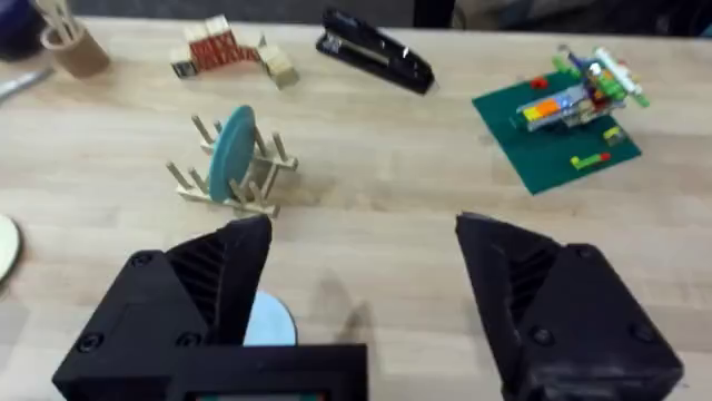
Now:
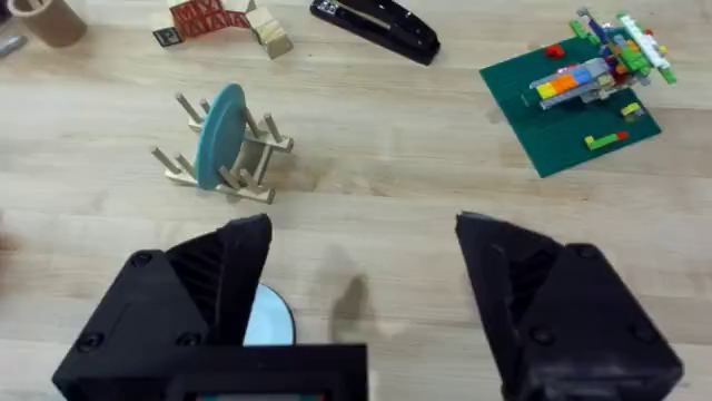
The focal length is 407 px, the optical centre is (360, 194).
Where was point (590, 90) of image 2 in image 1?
[572, 114]
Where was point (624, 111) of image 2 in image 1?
[606, 135]
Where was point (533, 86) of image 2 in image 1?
[520, 110]
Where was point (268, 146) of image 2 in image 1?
[275, 165]
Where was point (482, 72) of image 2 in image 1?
[474, 101]
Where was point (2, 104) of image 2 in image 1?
[28, 127]
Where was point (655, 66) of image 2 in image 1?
[629, 91]
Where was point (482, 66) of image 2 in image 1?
[473, 95]
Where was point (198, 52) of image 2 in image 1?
[212, 83]
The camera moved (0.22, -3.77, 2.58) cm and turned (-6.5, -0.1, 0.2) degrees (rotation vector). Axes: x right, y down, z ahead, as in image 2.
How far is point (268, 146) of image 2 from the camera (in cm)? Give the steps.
Match in image 1: (275, 165)
Lens distortion: small
With the camera's turn undone = (275, 165) rotated by (6.5, 0.1, -0.2) degrees = (274, 118)
Shift in y = 118 - 146 = -28 px
Pixels from centre = 118 - 194 = -76 px
Depth = (focal length * move down - pixels from centre * move ahead) / shift = (407 * (-3.77) - (-76) * 2.58) / (-28) = (-1534.39 - (-196.08)) / (-28) = -1338.31 / (-28) = 47.8 cm
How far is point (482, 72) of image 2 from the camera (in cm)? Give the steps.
Match in image 1: (474, 101)
Lens distortion: small
With the camera's turn undone = (474, 101) rotated by (6.5, 0.1, -0.2) degrees = (478, 50)
Shift in y = 50 - 72 = -22 px
Pixels from centre = 50 - 194 = -144 px
Depth = (focal length * move down - pixels from centre * move ahead) / shift = (407 * (-3.77) - (-144) * 2.58) / (-22) = (-1534.39 - (-371.52)) / (-22) = -1162.87 / (-22) = 52.9 cm
